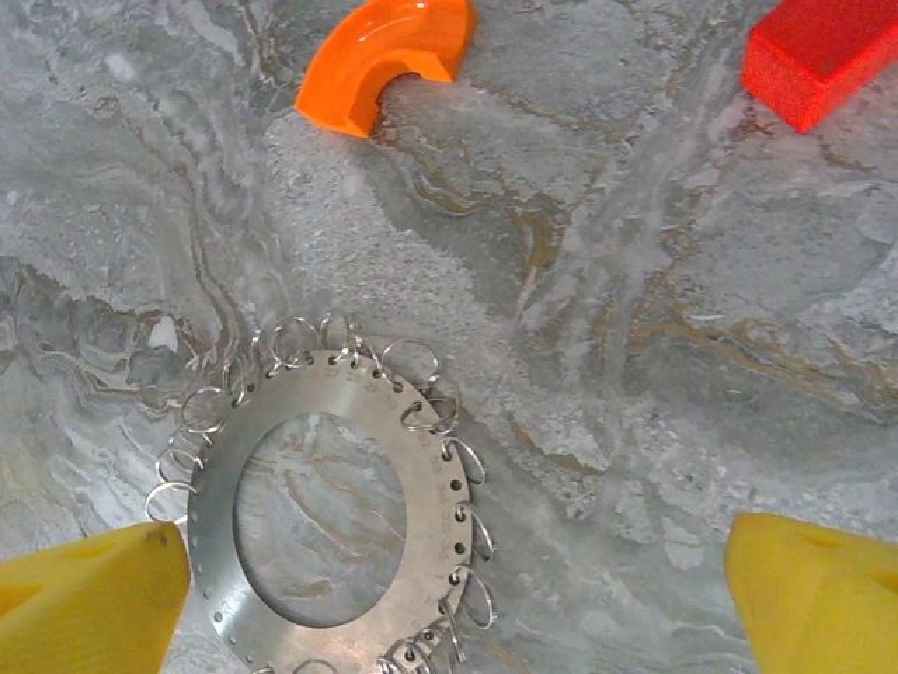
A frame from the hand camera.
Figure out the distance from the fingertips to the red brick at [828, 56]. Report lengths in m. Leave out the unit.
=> 0.172
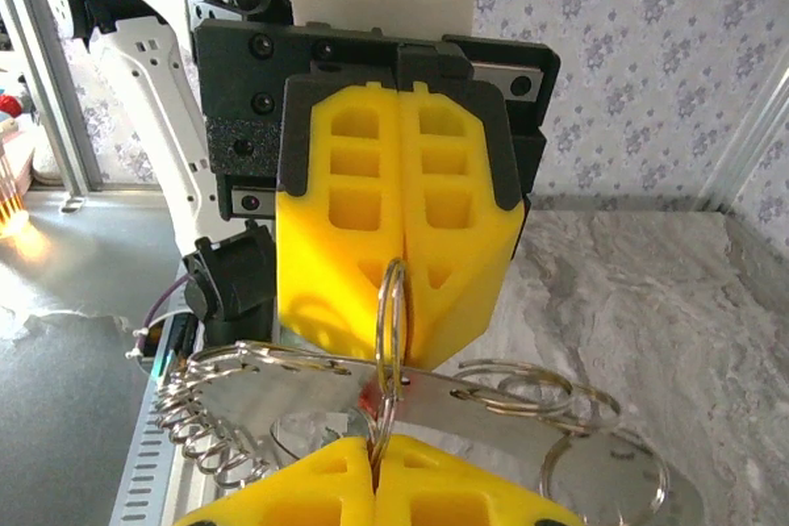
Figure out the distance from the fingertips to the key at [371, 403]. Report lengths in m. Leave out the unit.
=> 0.012
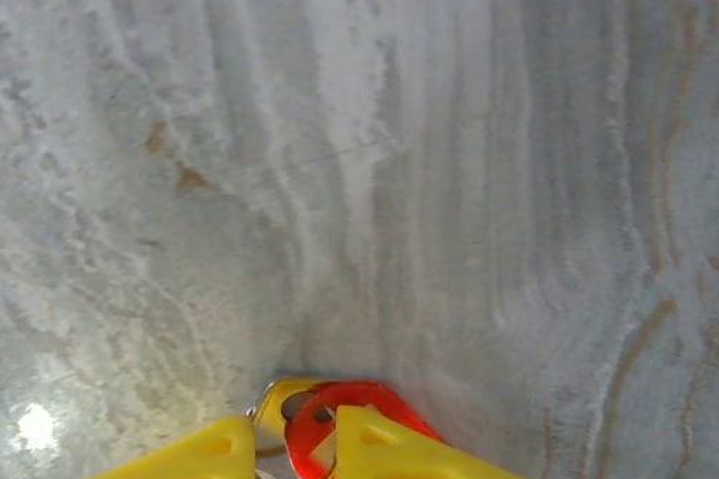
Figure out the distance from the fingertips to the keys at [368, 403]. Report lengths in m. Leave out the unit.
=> 0.014
